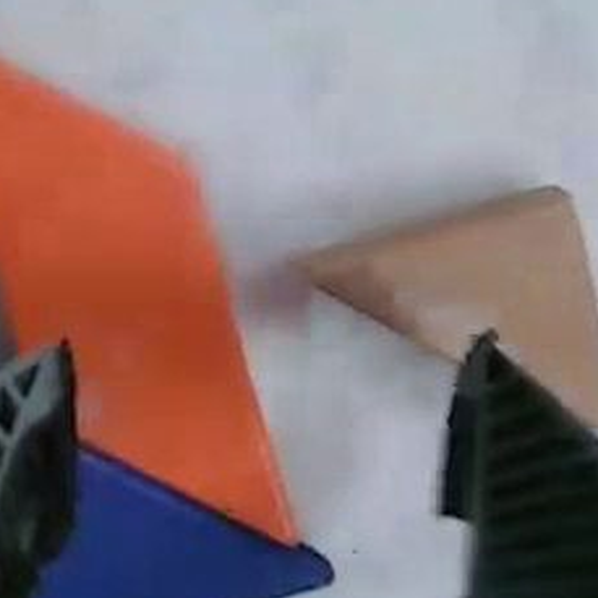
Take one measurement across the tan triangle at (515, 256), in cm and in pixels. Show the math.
Physical span ≈ 2.2 cm
Endpoints: (464, 354), (552, 188)
Span in pixels = √((552 - 464)² + (354 - 188)²) = 188 px
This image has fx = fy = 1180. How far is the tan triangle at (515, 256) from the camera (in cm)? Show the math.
Depth = focal length × physical span / span in pixels = 1180 × 2.2 / 188 = 13.8 cm
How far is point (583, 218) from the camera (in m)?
0.14
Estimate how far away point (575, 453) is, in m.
0.10
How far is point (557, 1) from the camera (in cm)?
14.0
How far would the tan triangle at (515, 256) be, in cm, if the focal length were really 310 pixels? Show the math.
Depth = focal length × physical span / span in pixels = 310 × 2.2 / 188 = 3.6 cm
